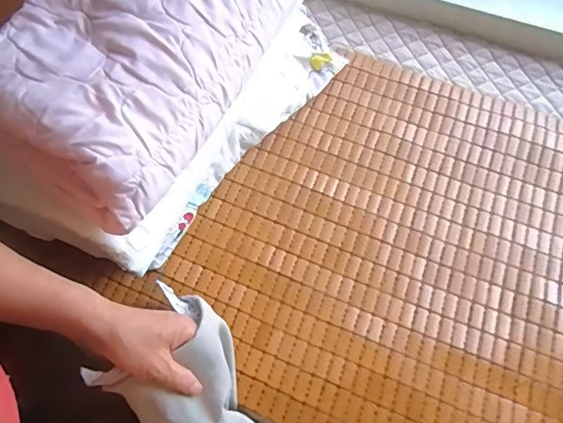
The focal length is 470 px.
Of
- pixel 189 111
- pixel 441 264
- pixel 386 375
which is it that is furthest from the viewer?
pixel 441 264

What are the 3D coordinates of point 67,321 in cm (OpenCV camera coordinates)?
(-19.3, 9.9, 39.9)

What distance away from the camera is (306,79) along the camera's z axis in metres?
0.731

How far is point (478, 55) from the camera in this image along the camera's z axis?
0.820 metres

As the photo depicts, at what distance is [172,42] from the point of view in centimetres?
45.7

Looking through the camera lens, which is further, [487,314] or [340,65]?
[340,65]

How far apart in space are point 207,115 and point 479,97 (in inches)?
19.38

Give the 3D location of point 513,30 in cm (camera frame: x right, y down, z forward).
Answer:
(36.8, -29.5, 81.7)

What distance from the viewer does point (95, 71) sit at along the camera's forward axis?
43.0cm

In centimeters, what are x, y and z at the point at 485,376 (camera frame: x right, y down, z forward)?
(23.6, 19.5, 62.2)

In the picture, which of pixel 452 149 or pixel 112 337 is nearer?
pixel 112 337

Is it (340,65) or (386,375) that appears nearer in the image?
(386,375)

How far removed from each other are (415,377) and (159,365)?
334 millimetres

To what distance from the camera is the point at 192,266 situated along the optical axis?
628 mm

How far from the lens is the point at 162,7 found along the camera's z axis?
46.0 cm

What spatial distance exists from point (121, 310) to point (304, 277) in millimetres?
286

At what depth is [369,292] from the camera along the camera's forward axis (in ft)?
2.122

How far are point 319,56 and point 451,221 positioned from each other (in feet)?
1.020

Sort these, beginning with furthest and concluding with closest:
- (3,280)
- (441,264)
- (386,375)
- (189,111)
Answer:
(441,264) > (386,375) > (189,111) > (3,280)

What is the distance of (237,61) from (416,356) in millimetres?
416

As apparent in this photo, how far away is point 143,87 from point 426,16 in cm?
58.5

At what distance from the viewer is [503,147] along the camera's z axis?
0.754 metres

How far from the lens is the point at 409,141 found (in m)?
0.737
